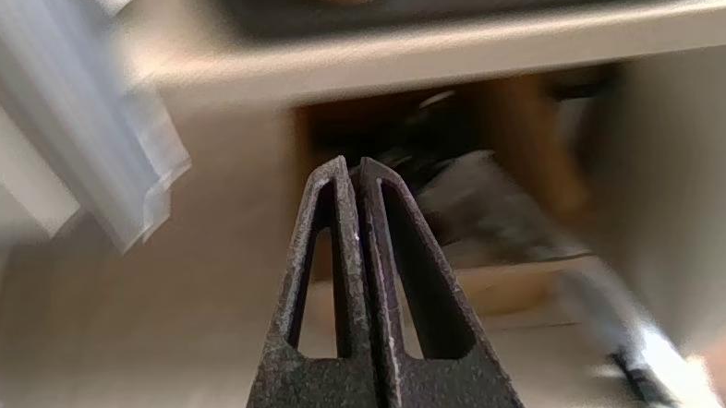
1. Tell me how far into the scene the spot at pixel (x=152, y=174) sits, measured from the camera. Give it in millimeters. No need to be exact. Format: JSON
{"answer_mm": 465}
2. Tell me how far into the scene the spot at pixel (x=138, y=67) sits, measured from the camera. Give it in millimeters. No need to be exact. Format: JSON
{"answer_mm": 468}
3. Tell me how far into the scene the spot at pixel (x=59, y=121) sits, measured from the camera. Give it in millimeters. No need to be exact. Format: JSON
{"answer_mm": 353}
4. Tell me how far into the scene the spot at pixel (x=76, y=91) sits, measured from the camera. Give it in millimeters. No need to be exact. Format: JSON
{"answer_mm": 362}
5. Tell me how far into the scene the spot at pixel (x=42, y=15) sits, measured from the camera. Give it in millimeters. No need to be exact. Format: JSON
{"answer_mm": 326}
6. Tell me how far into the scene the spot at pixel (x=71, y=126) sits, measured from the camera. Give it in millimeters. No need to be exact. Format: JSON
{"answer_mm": 361}
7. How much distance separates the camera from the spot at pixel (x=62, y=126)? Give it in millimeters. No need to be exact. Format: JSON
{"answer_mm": 356}
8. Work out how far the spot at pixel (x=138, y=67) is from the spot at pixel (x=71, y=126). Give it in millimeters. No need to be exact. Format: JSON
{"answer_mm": 124}
